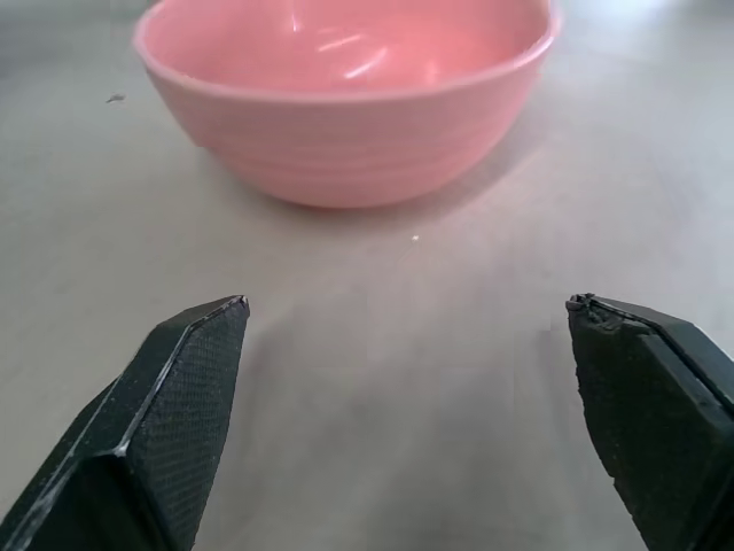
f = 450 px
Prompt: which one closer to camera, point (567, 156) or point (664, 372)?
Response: Point (664, 372).

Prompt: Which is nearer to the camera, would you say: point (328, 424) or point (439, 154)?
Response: Point (328, 424).

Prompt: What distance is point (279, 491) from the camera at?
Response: Approximately 3.8 inches.

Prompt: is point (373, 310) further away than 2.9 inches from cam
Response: Yes.

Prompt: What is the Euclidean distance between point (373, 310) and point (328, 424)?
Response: Approximately 1.4 inches.

